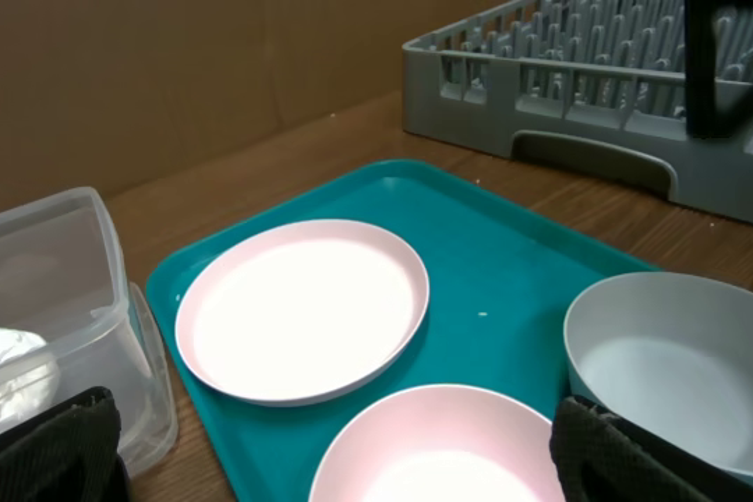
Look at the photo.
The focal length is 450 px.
(1) how to center the jaws on the white bowl located at (445, 444)? left or right, up or down, how much
Solution: Move 5.5 centimeters to the right and 11.4 centimeters down to align with the white bowl located at (445, 444).
(2) Which side would I find the large white plate located at (303, 307) on relative to my fingers, left or right?
Solution: Left, as far as I can tell.
(3) how far forward along the gripper's pointing direction is the white bowl located at (445, 444) relative to the finger tips
Solution: Looks like 9.1 centimeters.
(4) Report the distance the large white plate located at (303, 307) lies ahead of the fingertips along the gripper's heading.
Solution: About 22.2 centimeters along the axis.
